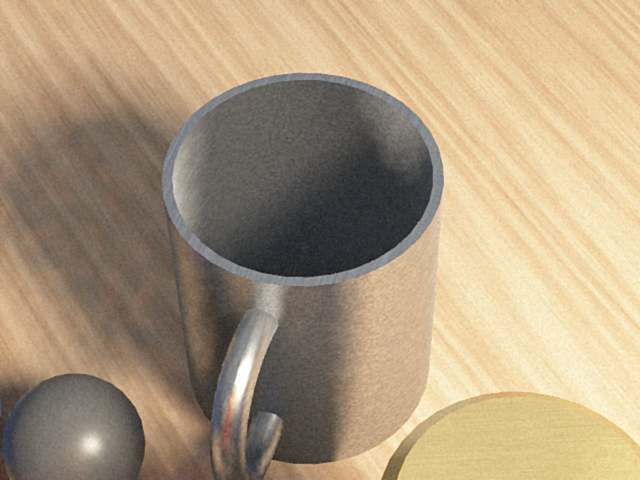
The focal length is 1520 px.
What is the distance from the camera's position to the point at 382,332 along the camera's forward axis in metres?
0.432

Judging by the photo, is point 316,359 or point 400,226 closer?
point 316,359

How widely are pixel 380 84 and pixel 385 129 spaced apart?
12.8 centimetres

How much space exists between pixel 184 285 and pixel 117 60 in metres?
0.178

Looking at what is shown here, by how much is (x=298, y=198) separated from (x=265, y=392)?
0.075m

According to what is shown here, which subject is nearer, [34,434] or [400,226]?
[34,434]

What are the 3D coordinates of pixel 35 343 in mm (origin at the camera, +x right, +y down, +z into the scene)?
(-95, 35, 507)

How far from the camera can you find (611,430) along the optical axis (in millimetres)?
342

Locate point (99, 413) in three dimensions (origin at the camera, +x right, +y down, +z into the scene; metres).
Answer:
(-0.064, 0.051, 0.442)

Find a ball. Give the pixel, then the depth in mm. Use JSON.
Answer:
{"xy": [73, 432], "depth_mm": 438}

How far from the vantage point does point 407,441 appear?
344 mm

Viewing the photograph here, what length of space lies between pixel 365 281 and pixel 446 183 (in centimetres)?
14.8

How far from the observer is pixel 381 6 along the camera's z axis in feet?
1.991

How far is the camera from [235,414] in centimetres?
40.4

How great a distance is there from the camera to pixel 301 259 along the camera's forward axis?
0.520 m

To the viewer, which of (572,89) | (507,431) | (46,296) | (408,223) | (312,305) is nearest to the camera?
(507,431)

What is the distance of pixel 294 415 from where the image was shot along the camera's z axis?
455 millimetres

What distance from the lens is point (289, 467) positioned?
47.7cm
